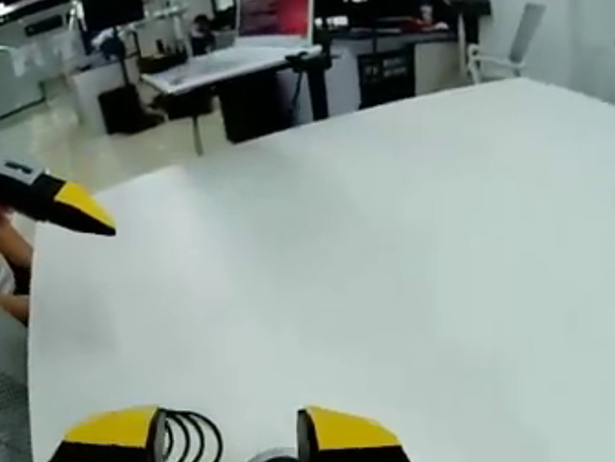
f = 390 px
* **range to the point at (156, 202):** 412 mm
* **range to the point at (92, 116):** 2874 mm
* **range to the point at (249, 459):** 171 mm
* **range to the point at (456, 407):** 186 mm
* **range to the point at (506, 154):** 435 mm
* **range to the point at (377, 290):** 269 mm
